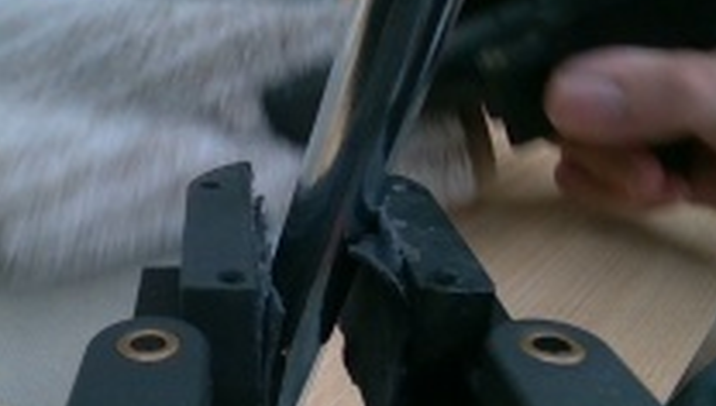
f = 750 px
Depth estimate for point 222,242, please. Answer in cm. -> around 8.6 centimeters
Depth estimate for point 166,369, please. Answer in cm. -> around 6.8 centimeters
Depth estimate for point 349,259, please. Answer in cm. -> around 9.4 centimeters
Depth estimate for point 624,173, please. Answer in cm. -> around 25.3 centimeters
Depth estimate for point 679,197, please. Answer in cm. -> around 27.1 centimeters
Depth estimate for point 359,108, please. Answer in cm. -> around 8.6 centimeters
